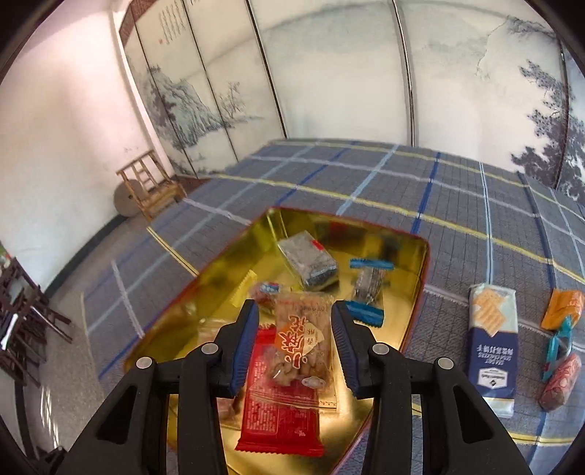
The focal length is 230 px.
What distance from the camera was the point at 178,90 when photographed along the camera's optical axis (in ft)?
3.310

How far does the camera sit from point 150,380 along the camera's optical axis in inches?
2.11

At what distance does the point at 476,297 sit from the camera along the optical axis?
0.148m

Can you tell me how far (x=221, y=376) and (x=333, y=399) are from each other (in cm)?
10.3

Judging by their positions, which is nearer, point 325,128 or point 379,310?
point 379,310

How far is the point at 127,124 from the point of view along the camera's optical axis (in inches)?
74.36

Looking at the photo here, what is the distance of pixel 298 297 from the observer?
0.574 feet

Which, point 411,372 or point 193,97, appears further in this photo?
point 193,97

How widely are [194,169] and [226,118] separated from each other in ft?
2.145

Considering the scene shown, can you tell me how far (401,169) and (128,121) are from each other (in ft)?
9.983

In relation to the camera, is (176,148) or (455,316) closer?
(455,316)

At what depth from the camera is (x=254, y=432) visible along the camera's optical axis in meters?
0.116

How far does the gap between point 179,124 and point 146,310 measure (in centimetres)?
148.4

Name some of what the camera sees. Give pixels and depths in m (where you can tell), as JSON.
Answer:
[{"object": "red packet", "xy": [278, 413], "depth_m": 0.123}, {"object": "tin", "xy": [421, 281], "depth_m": 0.147}, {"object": "peanut snack packet", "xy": [304, 340], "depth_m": 0.155}, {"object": "cracker pack", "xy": [494, 340]}]

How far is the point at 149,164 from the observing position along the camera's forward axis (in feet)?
5.578

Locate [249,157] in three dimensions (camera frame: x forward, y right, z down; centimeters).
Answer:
(58.7, -12.5, -25.4)

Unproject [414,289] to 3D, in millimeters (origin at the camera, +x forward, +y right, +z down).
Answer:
(188, 113, 40)

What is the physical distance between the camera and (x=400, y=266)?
0.670 feet
